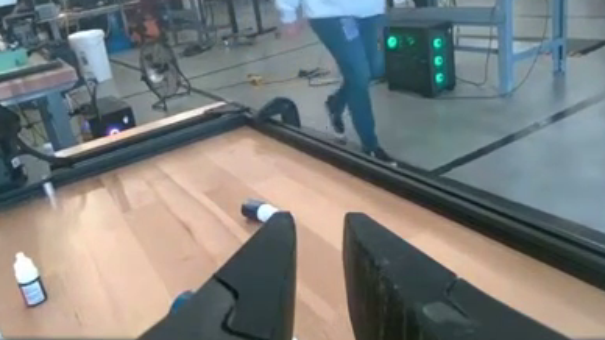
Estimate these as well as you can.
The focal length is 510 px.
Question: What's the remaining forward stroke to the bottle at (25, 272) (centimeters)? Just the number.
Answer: 28.3

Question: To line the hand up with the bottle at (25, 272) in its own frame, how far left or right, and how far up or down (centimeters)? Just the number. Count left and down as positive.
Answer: 22.9, 19.3

